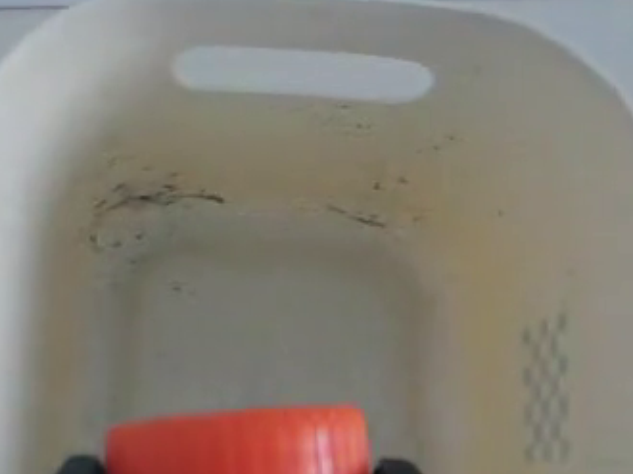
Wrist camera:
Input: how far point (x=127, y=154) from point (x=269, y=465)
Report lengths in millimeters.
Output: 241 mm
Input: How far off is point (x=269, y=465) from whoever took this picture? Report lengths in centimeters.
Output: 11.7 cm
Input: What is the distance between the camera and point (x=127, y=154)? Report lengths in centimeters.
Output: 34.2 cm
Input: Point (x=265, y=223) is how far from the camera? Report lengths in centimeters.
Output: 38.1 cm
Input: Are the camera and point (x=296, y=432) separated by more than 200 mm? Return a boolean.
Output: False
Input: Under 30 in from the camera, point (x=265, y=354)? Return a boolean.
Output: True
